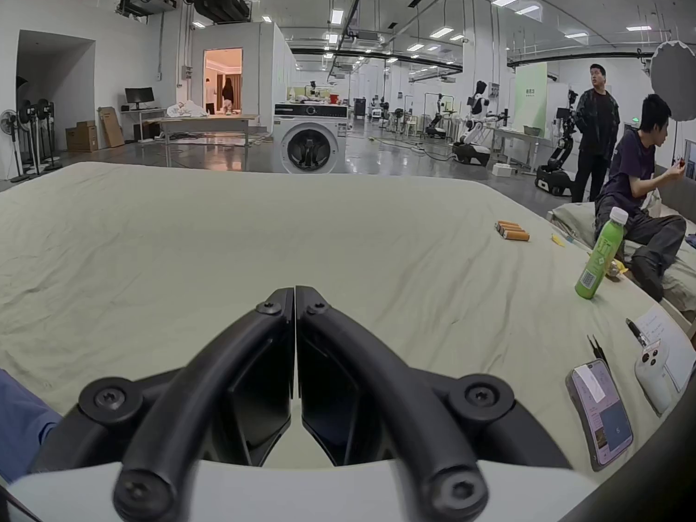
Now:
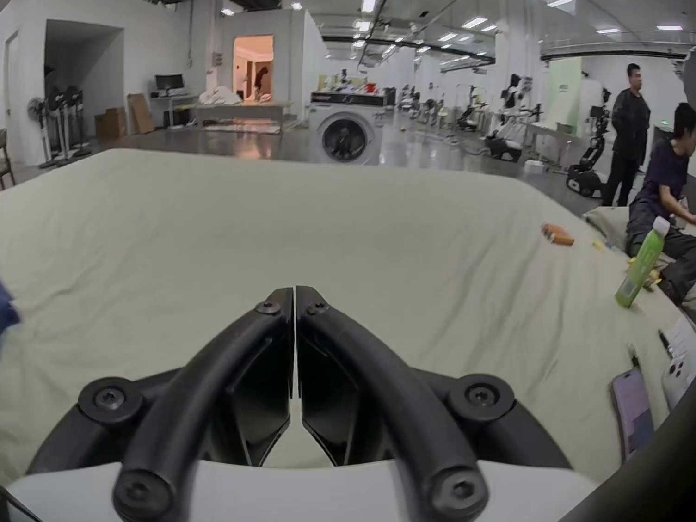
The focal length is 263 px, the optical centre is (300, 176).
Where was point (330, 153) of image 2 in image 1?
[296, 163]
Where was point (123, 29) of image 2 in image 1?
[94, 41]
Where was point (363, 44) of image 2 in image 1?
[332, 56]
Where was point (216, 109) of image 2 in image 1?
[184, 122]
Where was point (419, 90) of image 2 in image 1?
[388, 100]
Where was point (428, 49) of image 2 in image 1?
[397, 60]
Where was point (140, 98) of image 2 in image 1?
[110, 111]
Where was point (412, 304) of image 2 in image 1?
[348, 300]
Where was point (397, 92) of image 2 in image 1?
[366, 102]
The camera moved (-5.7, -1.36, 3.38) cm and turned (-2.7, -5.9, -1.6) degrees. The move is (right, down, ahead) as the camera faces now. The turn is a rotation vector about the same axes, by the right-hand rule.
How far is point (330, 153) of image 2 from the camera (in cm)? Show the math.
Same point in image 1: (296, 163)
Lens distortion: small
With the camera's turn undone = (296, 163) rotated by (2.7, 5.9, 1.6) degrees = (324, 151)
Shift in x = 324 − 330 = -6 px, too small to triangulate
Depth by eye ≈ 216.2 cm
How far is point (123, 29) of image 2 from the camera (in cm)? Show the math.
Same point in image 1: (94, 41)
Lens distortion: too large to triangulate
Depth by eye ≈ 414.3 cm
